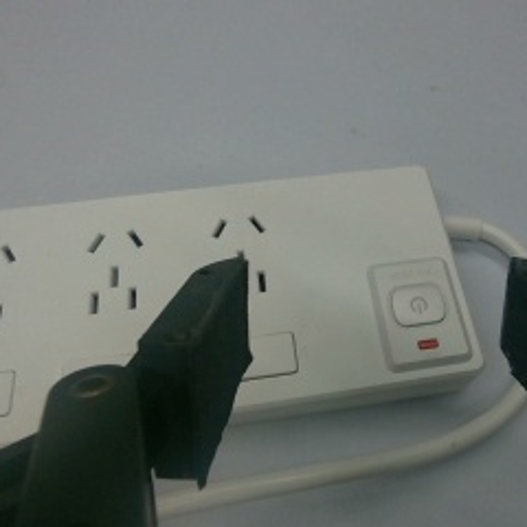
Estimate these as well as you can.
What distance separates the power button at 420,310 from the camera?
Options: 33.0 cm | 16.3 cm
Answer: 16.3 cm
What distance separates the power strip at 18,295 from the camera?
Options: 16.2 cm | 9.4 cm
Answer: 16.2 cm
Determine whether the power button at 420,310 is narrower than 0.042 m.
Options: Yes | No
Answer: Yes
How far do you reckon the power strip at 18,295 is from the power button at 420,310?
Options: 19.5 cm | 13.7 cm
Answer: 13.7 cm
